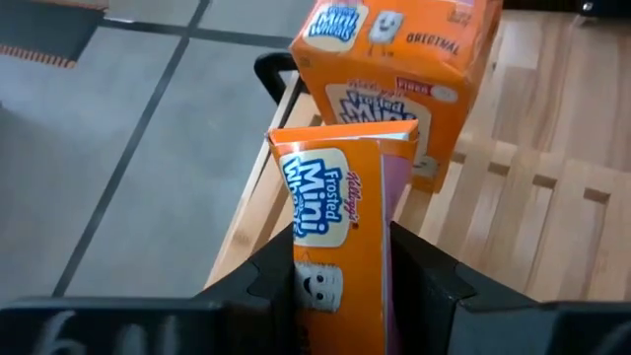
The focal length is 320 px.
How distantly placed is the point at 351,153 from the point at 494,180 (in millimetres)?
164

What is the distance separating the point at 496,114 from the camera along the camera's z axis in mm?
379

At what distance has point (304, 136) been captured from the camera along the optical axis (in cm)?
7.3

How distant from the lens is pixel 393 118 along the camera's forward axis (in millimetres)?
136

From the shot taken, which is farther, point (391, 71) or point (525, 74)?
point (525, 74)

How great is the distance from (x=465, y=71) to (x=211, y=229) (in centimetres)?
138.4

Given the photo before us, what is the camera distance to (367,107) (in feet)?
0.447

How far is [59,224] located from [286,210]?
1.900m

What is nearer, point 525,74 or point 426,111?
point 426,111

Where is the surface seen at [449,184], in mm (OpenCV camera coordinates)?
(84, 3, 204)

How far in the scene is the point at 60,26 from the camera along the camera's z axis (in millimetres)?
2153

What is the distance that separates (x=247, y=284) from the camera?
0.203ft

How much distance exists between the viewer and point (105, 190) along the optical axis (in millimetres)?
1596

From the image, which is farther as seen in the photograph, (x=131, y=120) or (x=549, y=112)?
(x=131, y=120)

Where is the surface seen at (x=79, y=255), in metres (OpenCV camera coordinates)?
(-1.142, 0.363, 1.514)

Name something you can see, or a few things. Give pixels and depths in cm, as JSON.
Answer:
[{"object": "orange cereal box", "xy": [340, 217], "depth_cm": 7.0}]

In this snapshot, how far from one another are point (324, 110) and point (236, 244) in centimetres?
13.0

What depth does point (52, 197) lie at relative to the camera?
1678mm
